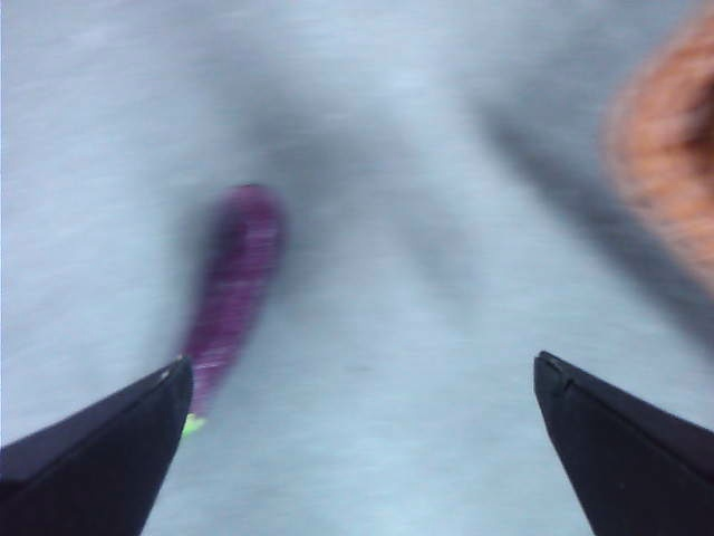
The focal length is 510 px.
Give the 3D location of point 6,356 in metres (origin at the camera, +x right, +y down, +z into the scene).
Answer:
(-0.231, 0.057, 0.327)

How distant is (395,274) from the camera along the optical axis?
33.0 cm

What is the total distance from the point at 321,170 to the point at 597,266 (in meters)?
0.191

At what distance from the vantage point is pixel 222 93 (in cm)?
36.3

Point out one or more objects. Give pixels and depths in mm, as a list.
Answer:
- dark purple eggplant (231, 284): 303 mm

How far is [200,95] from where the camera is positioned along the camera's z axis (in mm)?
363

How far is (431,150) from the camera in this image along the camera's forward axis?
348mm

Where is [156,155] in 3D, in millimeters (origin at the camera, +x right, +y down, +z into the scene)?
(-145, -79, 354)

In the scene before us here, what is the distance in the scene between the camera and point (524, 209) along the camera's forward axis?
33.6cm

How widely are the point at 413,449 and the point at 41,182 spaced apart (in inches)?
12.10

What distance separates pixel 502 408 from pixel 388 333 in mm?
82

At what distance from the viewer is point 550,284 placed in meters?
0.324

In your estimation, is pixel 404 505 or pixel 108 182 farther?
pixel 108 182

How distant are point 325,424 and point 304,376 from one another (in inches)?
1.26

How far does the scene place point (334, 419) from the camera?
0.312 metres

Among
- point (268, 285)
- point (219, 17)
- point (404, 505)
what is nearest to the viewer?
point (404, 505)

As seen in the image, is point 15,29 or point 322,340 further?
point 15,29

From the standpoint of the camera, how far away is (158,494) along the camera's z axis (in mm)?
100
